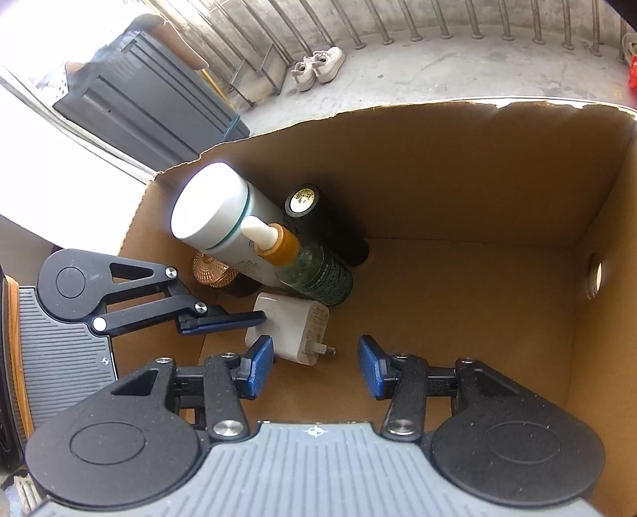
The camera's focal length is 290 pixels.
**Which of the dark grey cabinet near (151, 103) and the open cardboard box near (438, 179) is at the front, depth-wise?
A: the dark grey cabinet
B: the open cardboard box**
B

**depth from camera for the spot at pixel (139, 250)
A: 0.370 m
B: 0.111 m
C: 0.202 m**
C

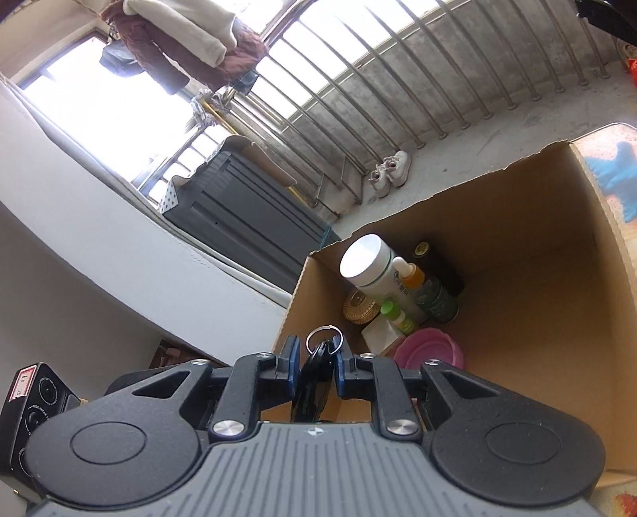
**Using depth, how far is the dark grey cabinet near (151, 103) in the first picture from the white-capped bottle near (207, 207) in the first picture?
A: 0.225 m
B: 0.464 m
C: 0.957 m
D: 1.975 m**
C

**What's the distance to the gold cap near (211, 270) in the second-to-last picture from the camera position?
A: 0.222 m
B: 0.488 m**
A

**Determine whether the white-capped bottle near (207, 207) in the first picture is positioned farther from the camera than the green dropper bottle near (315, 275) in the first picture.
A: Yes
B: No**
B

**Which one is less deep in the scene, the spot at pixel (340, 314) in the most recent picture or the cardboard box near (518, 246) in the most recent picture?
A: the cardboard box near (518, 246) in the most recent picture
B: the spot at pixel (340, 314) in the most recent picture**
A

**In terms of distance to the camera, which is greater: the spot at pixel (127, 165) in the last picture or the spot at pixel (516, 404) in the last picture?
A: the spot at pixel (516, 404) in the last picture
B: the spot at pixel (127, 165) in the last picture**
B

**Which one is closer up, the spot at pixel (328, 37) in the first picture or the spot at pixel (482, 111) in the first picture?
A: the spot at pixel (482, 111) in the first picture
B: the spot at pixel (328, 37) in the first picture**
A

